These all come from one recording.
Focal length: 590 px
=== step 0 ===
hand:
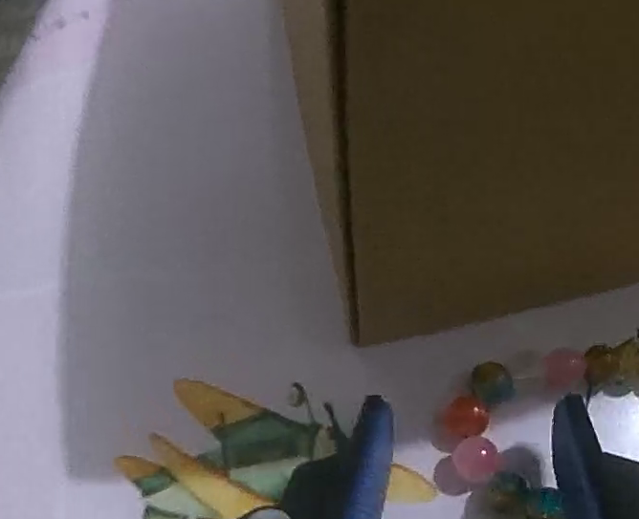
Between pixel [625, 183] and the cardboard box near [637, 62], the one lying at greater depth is pixel [625, 183].
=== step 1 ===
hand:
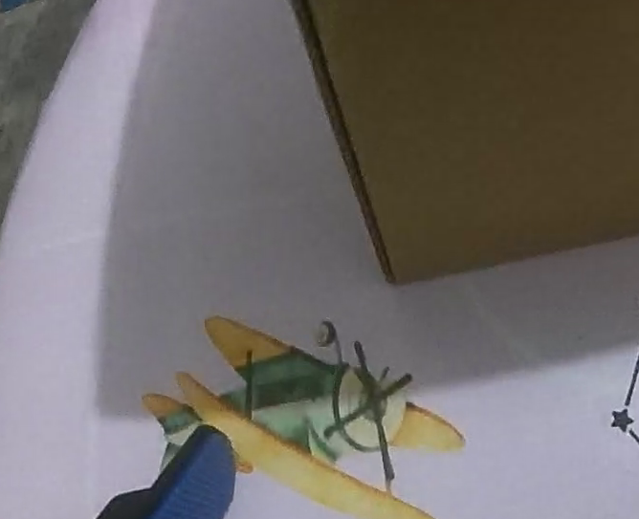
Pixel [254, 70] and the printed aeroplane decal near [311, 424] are 11.3 centimeters apart.
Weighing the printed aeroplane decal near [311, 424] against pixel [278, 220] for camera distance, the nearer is the printed aeroplane decal near [311, 424].
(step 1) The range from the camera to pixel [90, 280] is 15.5 centimeters.
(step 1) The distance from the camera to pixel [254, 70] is 18.1 centimeters.
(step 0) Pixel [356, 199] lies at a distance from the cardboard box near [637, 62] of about 4.9 centimeters.
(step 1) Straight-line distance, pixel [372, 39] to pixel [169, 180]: 10.5 centimeters.
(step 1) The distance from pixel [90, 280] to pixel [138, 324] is 2.4 centimeters.
